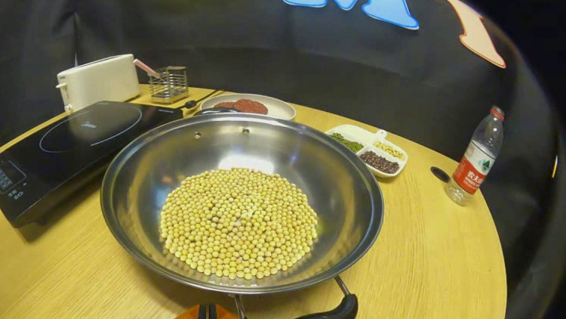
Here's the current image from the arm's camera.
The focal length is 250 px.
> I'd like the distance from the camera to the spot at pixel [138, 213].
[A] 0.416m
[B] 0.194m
[B] 0.194m
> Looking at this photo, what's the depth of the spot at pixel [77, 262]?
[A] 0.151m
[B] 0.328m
[A] 0.151m
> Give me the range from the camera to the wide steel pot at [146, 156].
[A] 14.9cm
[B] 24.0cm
[B] 24.0cm
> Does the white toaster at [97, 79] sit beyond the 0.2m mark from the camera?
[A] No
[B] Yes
[B] Yes
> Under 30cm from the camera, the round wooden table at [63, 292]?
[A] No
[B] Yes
[B] Yes
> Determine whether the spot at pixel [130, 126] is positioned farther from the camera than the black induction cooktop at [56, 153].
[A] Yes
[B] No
[A] Yes
